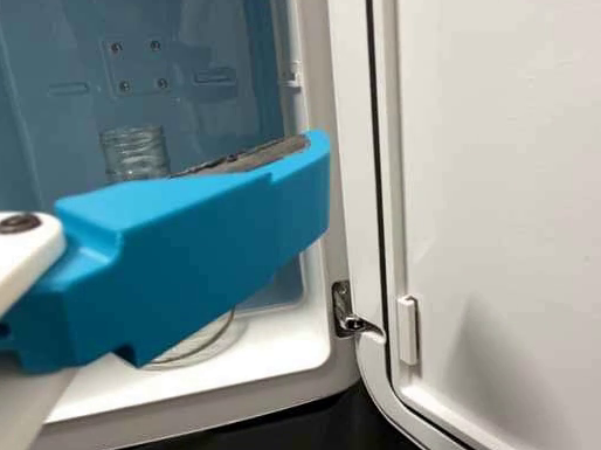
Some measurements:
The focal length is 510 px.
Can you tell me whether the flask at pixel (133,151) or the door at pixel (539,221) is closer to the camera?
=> door
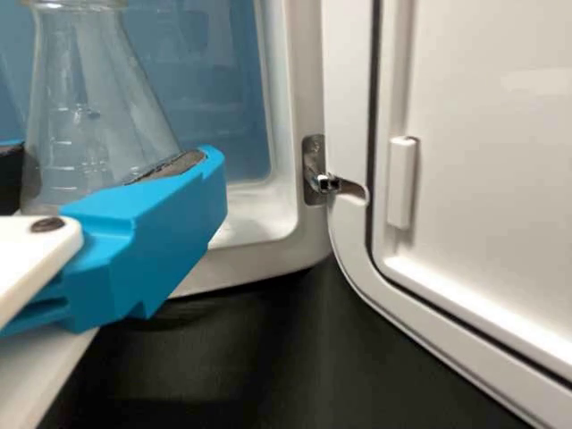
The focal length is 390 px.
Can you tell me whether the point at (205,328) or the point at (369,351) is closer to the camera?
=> point at (369,351)
